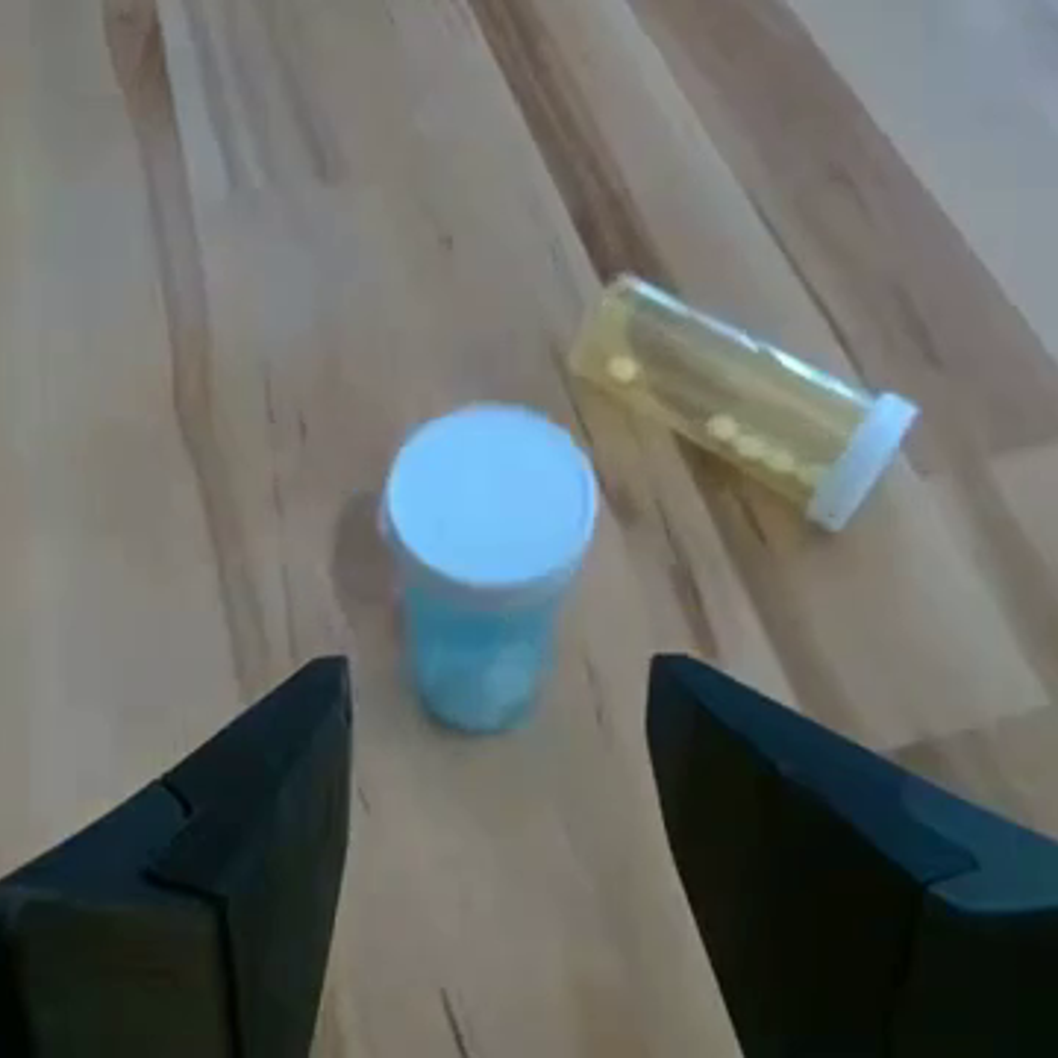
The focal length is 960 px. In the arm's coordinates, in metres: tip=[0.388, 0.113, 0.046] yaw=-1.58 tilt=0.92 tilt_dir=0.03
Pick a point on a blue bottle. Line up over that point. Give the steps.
Blue bottle: pixel (489, 601)
Where the gripper would land: (506, 824)
Gap right in the image ≈ -0.003 m
Gap up in the image ≈ 0.010 m
Image right, in the arm's axes = (cos(yaw), sin(yaw)) = (cos(-1.58), sin(-1.58)) = (-0.009, -1.000)
Image up, in the arm's axes = (-sin(yaw), cos(yaw)) = (1.000, -0.009)
Move = gap right · image right + gap up · image up = -0.003 · (-0.009, -1.000) + 0.010 · (1.000, -0.009) = (0.010, 0.003) m
Goal = tip + move = (0.388, 0.113) + (0.010, 0.003) = (0.398, 0.116) m
Distance to move = √(0.010² + 0.003²) = 0.010 m
Lined up already (within 0.02 m)? 0.010 < 0.02, so yes
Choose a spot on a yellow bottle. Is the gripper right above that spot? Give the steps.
Yellow bottle: pixel (747, 398)
Where the gripper would land: (506, 824)
Gap right in the image ≈ 0.049 m
Gap up in the image ≈ 0.078 m
Image right, in the arm's axes = (cos(yaw), sin(yaw)) = (cos(-1.58), sin(-1.58)) = (-0.009, -1.000)
Image up, in the arm's axes = (-sin(yaw), cos(yaw)) = (1.000, -0.009)
Move = gap right · image right + gap up · image up = 0.049 · (-0.009, -1.000) + 0.078 · (1.000, -0.009) = (0.078, -0.050) m
Goal = tip + move = (0.388, 0.113) + (0.078, -0.050) = (0.466, 0.063) m
Distance to move = √(0.078² + (-0.050)²) = 0.093 m
Lined up (within 0.02 m)? 0.093 ≥ 0.02, so no
